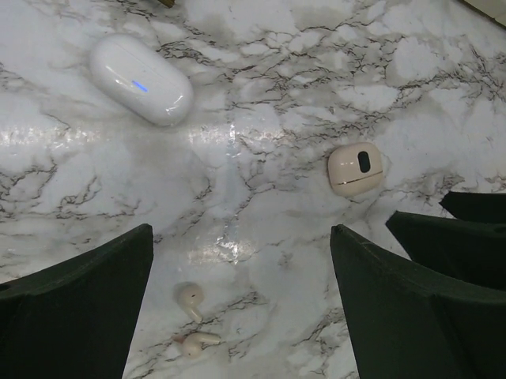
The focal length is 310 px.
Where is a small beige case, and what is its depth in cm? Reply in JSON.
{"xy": [356, 167], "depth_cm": 26.5}
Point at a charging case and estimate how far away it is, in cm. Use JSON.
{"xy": [129, 71], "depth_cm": 18.7}
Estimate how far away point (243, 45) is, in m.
0.24
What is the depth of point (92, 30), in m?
0.20
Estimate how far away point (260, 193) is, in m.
0.26
